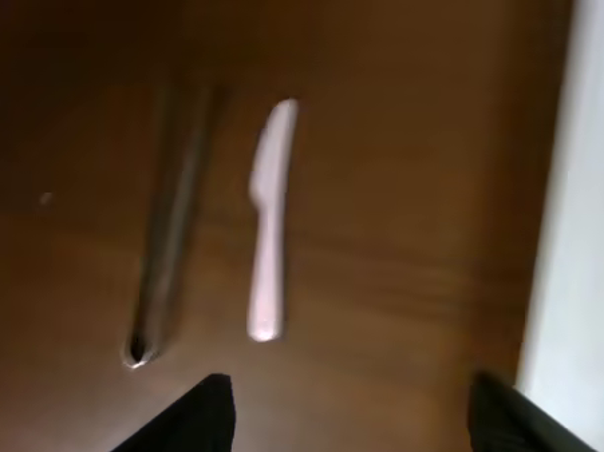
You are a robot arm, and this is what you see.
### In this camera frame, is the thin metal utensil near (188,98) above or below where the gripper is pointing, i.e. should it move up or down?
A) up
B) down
A)

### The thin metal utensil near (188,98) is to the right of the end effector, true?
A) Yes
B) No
B)

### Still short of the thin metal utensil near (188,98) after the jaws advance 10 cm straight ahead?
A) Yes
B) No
A)

